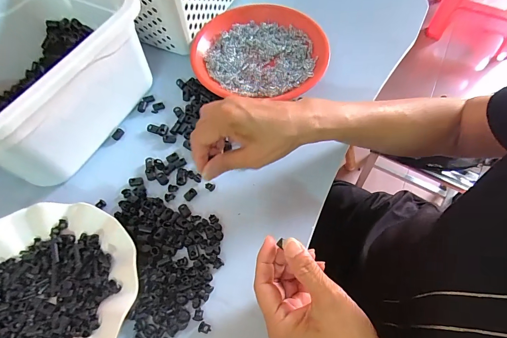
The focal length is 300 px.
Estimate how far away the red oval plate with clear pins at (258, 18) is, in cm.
45.8
